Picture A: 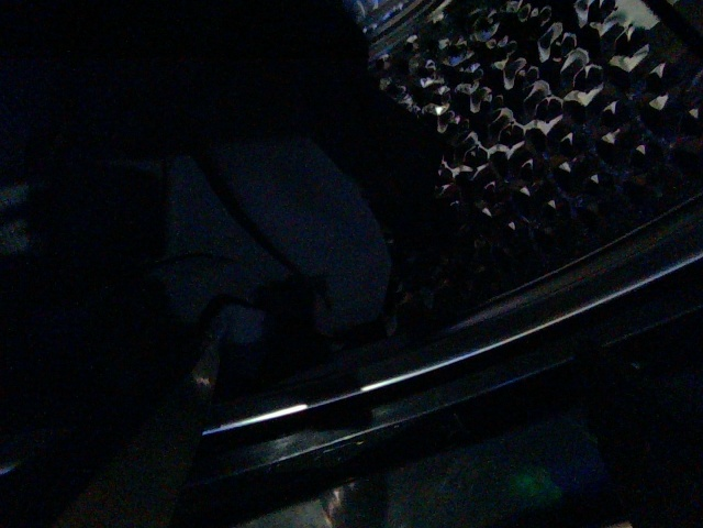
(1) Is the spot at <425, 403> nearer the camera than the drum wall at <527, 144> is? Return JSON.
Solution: {"result": true}
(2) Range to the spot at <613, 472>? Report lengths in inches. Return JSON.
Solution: {"result_in": 3.3}
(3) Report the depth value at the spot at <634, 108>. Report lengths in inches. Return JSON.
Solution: {"result_in": 10.2}
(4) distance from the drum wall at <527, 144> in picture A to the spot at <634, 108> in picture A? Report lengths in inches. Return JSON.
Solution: {"result_in": 2.5}
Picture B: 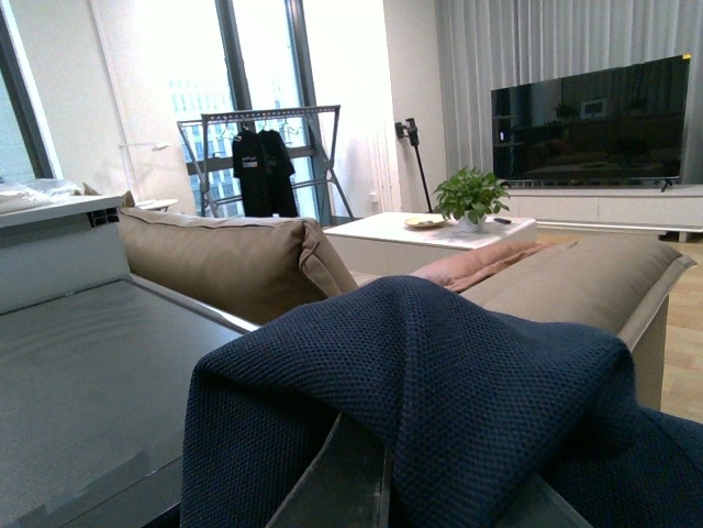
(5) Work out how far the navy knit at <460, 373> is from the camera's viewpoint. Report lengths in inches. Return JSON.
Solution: {"result_in": 2.7}
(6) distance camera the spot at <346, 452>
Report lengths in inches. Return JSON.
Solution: {"result_in": 2.5}
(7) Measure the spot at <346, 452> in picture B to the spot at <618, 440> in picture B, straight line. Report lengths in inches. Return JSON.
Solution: {"result_in": 2.0}
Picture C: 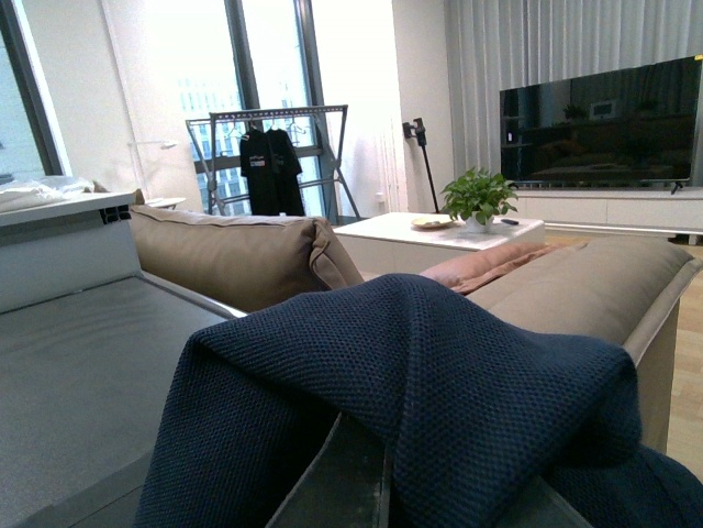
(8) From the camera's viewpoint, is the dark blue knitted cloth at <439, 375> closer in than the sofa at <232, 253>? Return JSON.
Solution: {"result": true}
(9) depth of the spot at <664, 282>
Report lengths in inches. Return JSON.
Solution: {"result_in": 35.7}
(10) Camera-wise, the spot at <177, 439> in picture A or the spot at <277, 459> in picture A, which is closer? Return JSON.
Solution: {"result": "spot at <177, 439> in picture A"}
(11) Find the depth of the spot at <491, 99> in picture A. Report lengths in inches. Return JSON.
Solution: {"result_in": 12.3}
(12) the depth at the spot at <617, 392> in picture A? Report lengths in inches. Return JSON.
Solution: {"result_in": 3.3}
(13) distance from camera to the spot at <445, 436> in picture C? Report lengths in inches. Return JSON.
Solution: {"result_in": 2.4}
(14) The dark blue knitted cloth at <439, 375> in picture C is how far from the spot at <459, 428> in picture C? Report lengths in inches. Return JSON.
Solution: {"result_in": 0.3}
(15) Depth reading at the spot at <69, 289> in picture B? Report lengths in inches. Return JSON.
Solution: {"result_in": 23.3}
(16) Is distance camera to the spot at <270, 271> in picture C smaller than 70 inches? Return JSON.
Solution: {"result": true}
